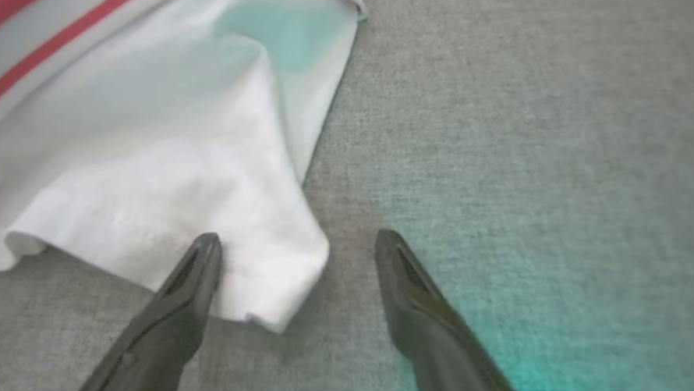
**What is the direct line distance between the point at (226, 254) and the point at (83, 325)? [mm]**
43 mm

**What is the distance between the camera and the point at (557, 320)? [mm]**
89 mm

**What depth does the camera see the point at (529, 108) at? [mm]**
120 mm

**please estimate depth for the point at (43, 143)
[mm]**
103 mm

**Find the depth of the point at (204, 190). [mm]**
102 mm

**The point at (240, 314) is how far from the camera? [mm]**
88 mm

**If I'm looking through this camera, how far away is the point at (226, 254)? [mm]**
96 mm

